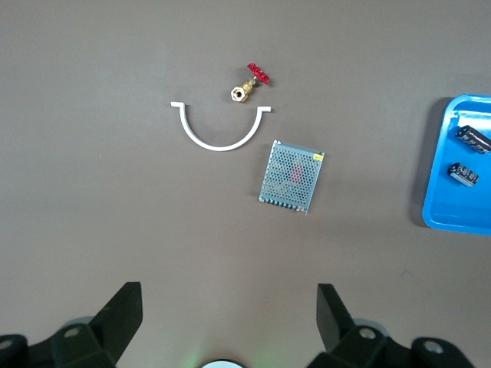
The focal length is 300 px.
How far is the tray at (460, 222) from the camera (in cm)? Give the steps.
Real size: about 26.1 cm
Opposite edges: (456, 97), (456, 231)
Apparent size = 231 - 97 = 134 px
Distance from the camera = focal length * real size / apparent size = 300 * 26.1 / 134 = 58.4 cm
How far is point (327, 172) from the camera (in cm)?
61.7
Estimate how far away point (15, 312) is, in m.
0.714
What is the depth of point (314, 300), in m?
0.668
